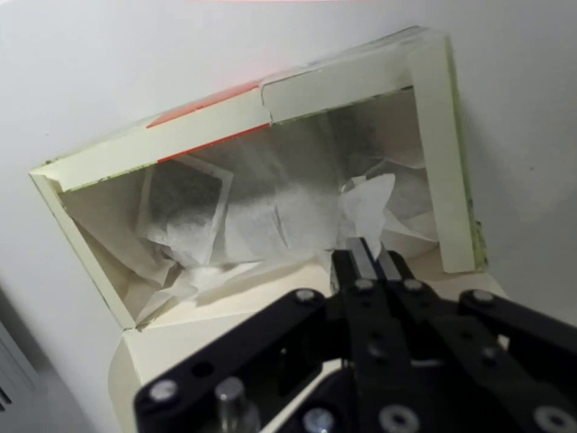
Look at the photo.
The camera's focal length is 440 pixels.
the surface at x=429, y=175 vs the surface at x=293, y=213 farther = the surface at x=293, y=213
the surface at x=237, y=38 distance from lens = 0.33 meters
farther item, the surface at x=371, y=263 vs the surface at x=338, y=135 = the surface at x=338, y=135
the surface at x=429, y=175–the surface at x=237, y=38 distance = 0.19 meters
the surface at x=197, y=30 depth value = 0.33 meters
